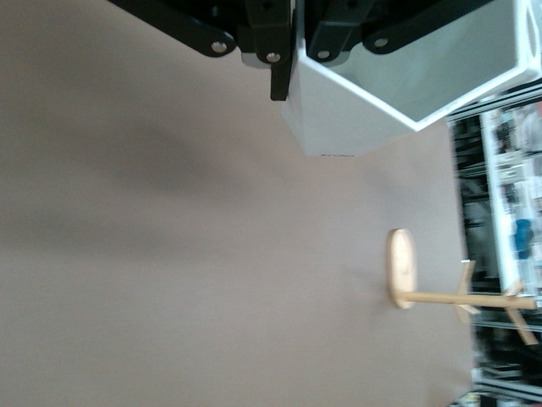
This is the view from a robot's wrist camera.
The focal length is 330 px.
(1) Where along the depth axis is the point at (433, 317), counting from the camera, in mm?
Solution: 1084
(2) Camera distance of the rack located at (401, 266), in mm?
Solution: 932
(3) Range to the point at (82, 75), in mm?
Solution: 362
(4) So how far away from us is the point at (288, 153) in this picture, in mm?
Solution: 626
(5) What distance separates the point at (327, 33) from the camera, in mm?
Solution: 102
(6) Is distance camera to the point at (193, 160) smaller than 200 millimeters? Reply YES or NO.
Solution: NO
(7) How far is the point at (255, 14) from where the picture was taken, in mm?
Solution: 89
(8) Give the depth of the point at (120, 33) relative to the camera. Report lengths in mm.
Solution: 403
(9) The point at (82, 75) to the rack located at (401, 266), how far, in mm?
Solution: 881
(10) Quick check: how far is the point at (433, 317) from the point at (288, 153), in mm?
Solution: 834
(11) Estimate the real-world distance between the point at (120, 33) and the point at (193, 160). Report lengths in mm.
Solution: 179
